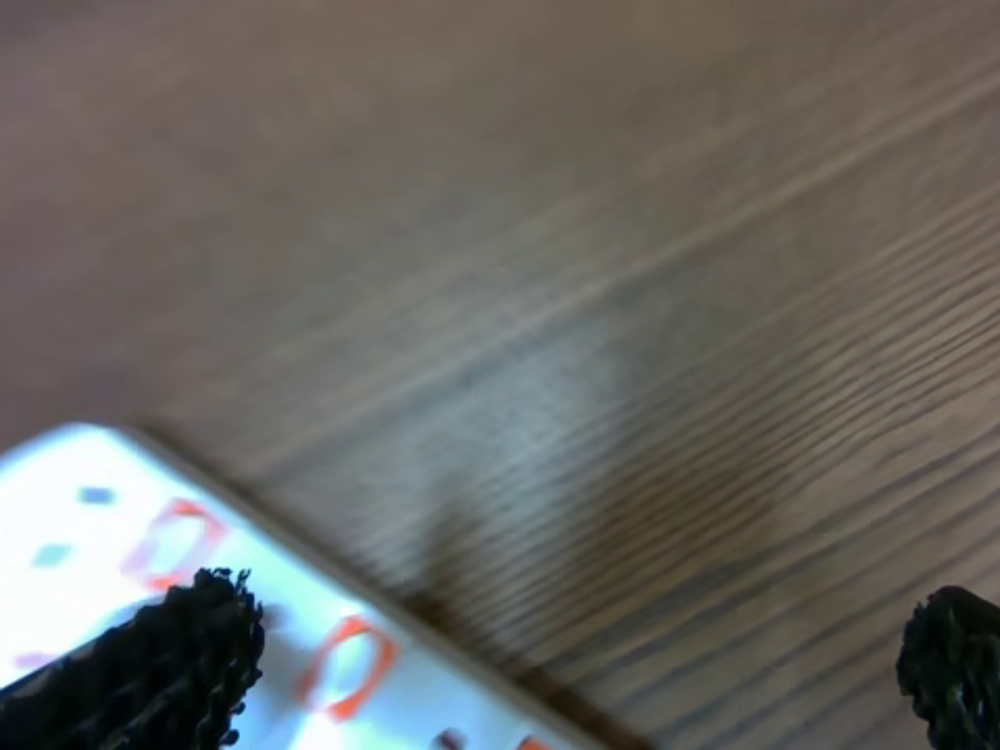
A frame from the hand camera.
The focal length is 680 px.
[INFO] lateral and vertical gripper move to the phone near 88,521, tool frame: left by 12.5 cm, then down by 3.1 cm
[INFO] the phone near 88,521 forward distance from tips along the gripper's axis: 6.2 cm
